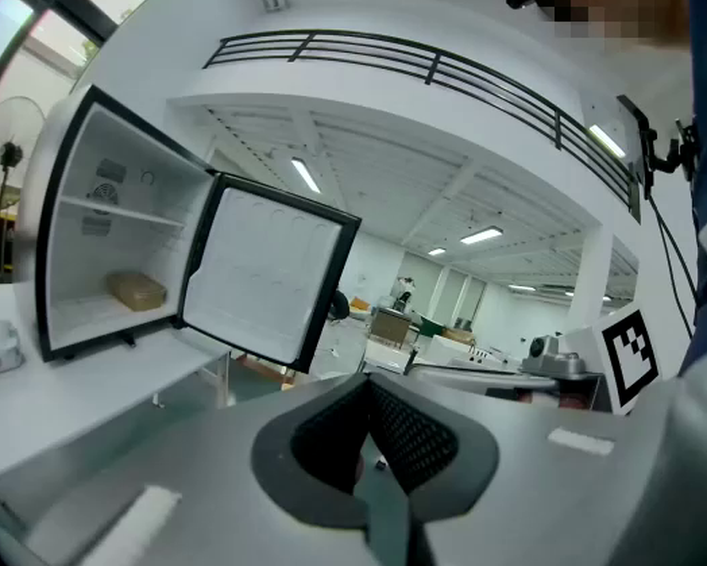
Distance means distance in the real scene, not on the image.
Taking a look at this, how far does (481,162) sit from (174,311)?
2.144 m

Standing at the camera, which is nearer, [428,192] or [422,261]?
[428,192]

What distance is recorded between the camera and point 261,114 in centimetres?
192.8

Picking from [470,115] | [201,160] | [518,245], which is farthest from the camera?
[518,245]

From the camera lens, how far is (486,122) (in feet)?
3.926

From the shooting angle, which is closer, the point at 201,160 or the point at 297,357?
the point at 201,160

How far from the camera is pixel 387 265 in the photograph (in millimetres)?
4120

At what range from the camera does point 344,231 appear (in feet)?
1.654

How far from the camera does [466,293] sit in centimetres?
413.6

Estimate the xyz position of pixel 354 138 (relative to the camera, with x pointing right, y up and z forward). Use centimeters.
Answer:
(-0.7, 152.2, 186.9)

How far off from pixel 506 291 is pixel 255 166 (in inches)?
229.20

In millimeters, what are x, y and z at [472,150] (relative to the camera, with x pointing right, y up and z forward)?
(956, 1069, 1309)

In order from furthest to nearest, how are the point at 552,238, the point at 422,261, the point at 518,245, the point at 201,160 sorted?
1. the point at 422,261
2. the point at 518,245
3. the point at 552,238
4. the point at 201,160

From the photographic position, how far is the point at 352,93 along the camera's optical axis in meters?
1.311

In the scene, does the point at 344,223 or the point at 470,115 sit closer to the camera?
the point at 344,223

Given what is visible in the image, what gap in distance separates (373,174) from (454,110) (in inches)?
52.00

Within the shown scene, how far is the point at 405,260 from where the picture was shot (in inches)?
163.13

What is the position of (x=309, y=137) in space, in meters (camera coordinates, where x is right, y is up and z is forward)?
(-0.538, 1.725, 2.082)

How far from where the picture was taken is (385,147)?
72.66 inches

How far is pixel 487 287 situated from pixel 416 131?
3.916 metres

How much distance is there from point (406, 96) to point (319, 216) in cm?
163.4

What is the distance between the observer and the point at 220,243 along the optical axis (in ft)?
1.630

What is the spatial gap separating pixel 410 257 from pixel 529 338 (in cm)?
353.8
